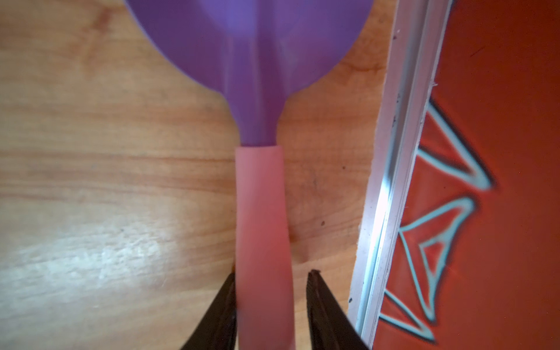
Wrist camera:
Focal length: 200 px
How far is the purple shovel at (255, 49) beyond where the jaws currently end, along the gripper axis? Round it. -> 1cm in the pointing direction.
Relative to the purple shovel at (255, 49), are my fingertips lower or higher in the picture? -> In the picture, the fingertips appear lower than the purple shovel at (255, 49).
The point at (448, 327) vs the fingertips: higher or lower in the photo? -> The point at (448, 327) is lower in the photo.
